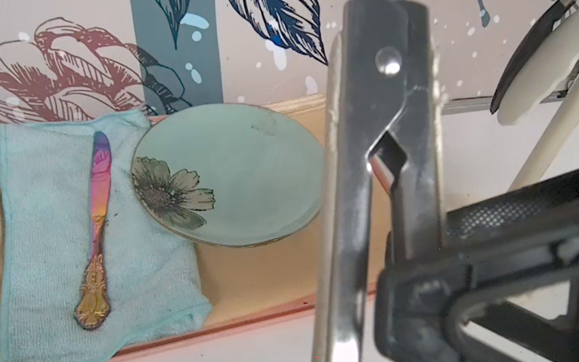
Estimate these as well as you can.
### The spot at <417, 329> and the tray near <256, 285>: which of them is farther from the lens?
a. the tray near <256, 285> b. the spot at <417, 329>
a

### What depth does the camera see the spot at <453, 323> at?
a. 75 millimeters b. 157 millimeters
a

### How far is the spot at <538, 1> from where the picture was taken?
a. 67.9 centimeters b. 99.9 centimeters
a

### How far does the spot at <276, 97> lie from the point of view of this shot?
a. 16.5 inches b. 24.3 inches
b

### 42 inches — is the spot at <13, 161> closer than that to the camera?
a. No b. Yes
b

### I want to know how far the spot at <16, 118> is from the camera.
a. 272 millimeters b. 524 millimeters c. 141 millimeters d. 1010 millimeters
b

